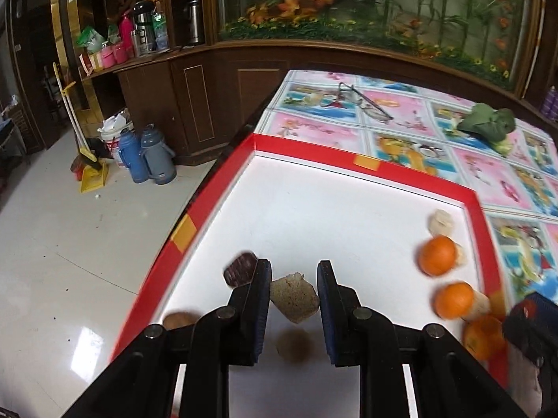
If the image were flipped vertically, which would be further left, the rough tan chunk or the round brown nut @ (177, 320)?
A) the round brown nut B) the rough tan chunk
A
Should a gripper that must stay clear of the rough tan chunk avoid moving right from the round brown nut @ (177, 320), as seen by the camera?
A) yes B) no
A
